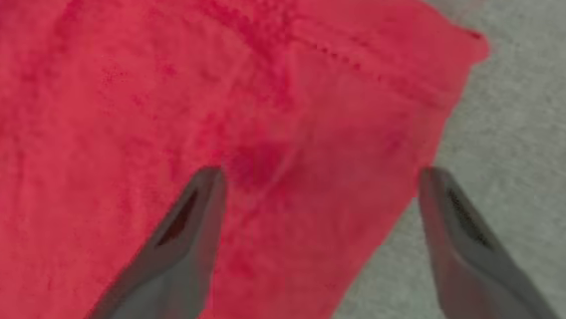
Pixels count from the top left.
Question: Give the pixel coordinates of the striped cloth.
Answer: striped cloth not found

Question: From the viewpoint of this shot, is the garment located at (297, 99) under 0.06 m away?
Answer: no

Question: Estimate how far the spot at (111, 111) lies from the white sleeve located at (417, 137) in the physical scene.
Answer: not visible

